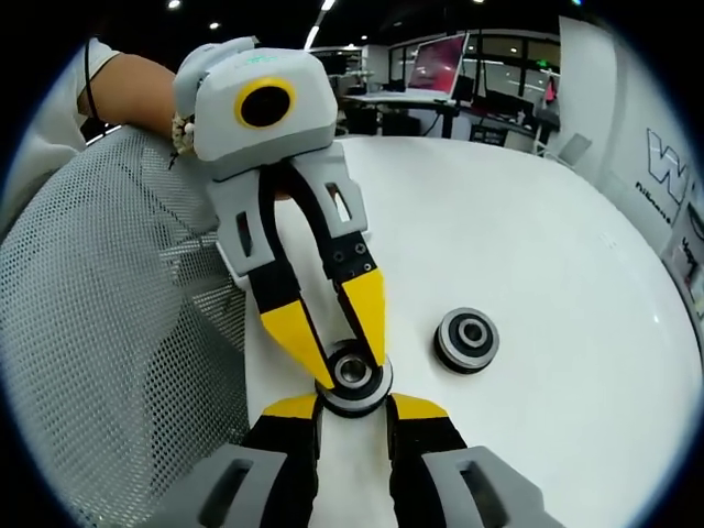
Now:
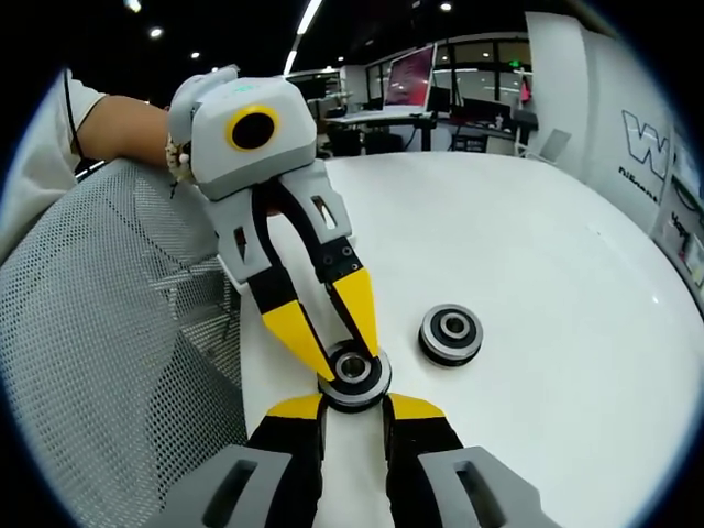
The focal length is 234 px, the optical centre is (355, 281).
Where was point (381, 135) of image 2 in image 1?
[398, 117]
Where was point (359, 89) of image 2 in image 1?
[380, 69]
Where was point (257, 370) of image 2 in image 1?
[262, 360]
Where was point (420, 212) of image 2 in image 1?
[440, 203]
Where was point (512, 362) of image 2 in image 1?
[521, 374]
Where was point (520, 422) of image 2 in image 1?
[522, 436]
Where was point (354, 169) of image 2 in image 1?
[372, 151]
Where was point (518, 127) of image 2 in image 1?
[540, 125]
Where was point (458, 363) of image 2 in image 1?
[470, 371]
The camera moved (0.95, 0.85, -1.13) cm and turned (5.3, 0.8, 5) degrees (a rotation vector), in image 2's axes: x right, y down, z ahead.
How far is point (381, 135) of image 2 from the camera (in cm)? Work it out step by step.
In image 1: (398, 117)
Lens distortion: too large to triangulate
Depth: about 227.2 cm
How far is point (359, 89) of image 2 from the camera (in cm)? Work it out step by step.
In image 1: (380, 69)
Lens distortion: too large to triangulate
Depth: about 392.9 cm
